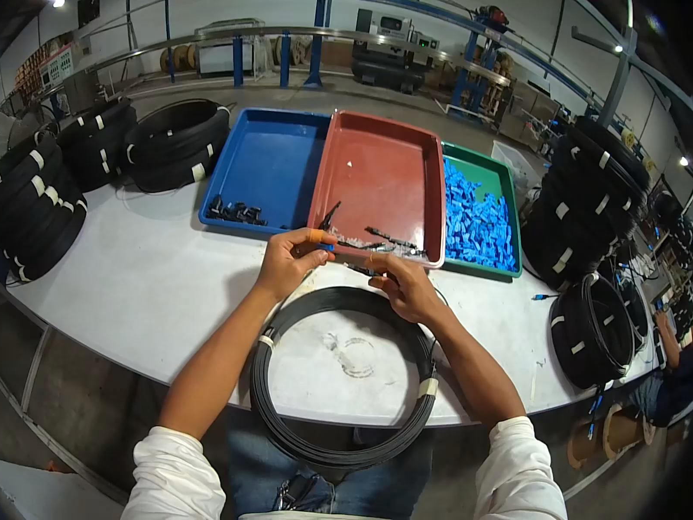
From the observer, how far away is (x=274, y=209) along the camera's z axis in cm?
51.9

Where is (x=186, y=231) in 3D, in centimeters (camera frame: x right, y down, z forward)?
(-32.7, -6.1, 47.4)

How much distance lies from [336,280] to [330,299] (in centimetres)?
7.4

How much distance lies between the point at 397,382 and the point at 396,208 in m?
0.350

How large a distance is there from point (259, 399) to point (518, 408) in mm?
369

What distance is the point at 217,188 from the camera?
0.504 meters

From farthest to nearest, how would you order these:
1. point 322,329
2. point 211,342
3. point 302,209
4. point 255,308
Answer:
point 302,209
point 322,329
point 255,308
point 211,342

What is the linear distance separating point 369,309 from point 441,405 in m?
0.199

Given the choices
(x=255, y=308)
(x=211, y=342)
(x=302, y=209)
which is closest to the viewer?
(x=211, y=342)

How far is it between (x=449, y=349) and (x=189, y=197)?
613mm

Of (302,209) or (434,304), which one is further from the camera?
(302,209)

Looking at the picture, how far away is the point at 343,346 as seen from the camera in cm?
39.6

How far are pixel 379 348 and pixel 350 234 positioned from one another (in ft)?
0.758

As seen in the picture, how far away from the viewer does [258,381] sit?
29.8cm

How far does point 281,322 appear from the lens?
1.192ft

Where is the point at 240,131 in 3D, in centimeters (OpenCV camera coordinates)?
(-24.5, -30.8, 54.5)

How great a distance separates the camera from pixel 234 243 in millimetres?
483

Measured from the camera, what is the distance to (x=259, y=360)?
0.317 meters

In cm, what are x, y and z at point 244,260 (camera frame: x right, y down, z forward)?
(-18.5, 0.0, 46.2)

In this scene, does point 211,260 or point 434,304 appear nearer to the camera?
point 434,304

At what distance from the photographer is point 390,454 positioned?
269 mm

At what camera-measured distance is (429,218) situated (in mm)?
545
